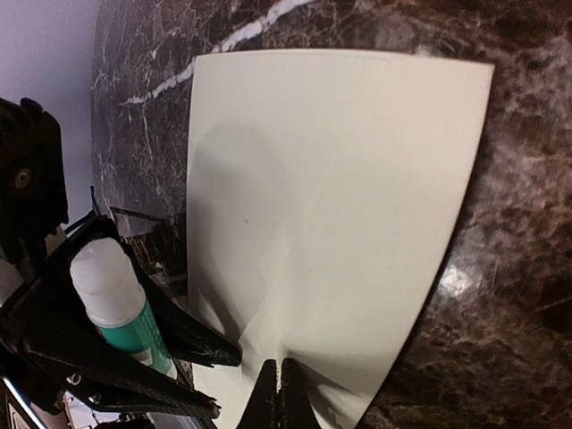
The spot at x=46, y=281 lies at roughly 4 inches from the camera.
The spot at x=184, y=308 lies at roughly 7 inches from the camera.
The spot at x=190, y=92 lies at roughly 5 inches from the camera.
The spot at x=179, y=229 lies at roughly 6 inches from the camera.
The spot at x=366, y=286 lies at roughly 3 inches from the camera.
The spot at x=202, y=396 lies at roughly 4 inches from the camera.
